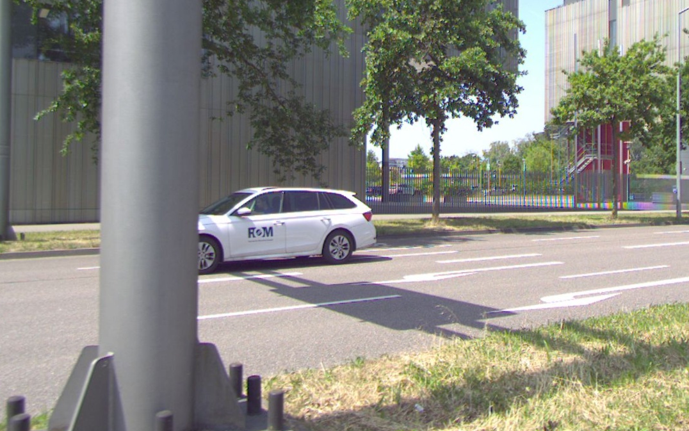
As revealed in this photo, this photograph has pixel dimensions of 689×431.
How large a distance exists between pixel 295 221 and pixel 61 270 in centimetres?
398

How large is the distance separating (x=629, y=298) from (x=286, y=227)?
20.1ft

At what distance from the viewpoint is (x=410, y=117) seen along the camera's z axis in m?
25.5

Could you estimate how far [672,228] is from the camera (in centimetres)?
1985

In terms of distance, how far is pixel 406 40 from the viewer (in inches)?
812

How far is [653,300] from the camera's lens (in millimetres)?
7123

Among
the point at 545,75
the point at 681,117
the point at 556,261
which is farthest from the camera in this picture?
the point at 545,75

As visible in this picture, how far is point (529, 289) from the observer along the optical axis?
8.17m

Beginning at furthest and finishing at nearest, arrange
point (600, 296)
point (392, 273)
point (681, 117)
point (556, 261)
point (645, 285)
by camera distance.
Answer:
point (681, 117)
point (556, 261)
point (392, 273)
point (645, 285)
point (600, 296)

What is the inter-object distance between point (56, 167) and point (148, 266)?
1291cm

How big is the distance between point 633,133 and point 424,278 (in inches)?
838

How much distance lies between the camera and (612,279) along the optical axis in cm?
901

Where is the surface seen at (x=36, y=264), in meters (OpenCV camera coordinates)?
(-5.64, 0.84, 11.99)

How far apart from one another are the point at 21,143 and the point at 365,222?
14.6 m

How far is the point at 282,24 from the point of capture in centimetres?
1605

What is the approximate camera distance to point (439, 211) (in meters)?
26.8

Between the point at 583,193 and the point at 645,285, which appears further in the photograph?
the point at 583,193

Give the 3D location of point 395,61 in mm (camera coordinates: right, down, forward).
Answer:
(1916, -5462, 22908)

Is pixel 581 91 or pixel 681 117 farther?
pixel 681 117

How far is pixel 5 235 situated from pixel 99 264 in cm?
500

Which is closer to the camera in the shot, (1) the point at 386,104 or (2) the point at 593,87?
(1) the point at 386,104

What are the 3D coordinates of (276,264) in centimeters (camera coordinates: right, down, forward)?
(-118, 83, 1140)

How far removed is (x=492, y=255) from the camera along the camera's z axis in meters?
12.4
